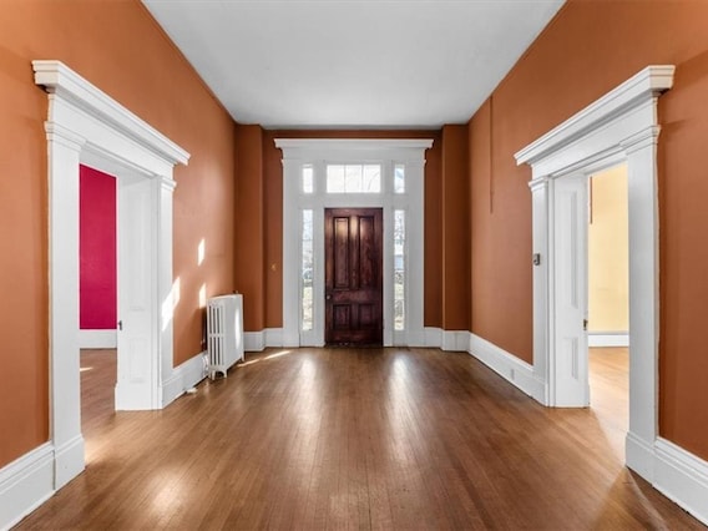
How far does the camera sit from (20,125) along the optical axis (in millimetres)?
2584

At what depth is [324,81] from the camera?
5547 mm

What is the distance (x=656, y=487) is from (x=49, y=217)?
13.3 feet

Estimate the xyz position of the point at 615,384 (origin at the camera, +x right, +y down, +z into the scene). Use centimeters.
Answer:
(303, 138, 514)

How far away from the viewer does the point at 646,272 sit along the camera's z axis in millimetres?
2809

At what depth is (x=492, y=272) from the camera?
6045mm

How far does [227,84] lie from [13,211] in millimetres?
3735

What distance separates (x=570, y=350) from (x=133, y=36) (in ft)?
15.9

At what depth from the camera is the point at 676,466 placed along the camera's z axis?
2.55 m

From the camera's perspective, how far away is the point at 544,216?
174 inches

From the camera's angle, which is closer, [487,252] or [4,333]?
[4,333]

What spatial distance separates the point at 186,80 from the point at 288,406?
3.72 meters

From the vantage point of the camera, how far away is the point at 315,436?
363 centimetres

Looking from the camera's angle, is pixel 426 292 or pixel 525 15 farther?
pixel 426 292

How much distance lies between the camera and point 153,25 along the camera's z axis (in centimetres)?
426

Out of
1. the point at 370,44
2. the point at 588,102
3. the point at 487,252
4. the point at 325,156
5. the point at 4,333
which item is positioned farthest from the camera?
the point at 325,156

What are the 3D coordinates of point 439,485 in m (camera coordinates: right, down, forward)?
(0.53, 1.37, 2.79)

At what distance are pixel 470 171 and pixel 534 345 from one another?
137 inches

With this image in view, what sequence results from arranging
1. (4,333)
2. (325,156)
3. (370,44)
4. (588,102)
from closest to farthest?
(4,333), (588,102), (370,44), (325,156)

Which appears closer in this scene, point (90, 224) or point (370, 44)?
point (370, 44)

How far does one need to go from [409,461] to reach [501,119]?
4.32 meters

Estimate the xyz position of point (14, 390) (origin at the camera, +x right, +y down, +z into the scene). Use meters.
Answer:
(-1.85, 0.68, 2.53)

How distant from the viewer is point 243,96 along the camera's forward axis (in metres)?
6.10
